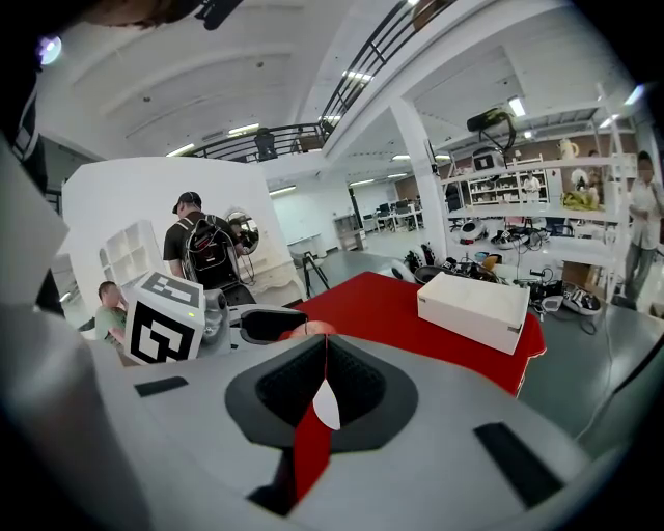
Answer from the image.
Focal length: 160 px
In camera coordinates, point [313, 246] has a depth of 4701 mm.
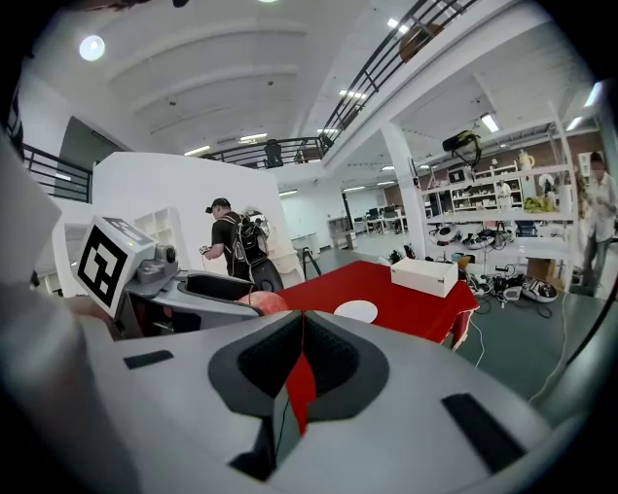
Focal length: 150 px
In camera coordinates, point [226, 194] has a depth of 2057 mm.
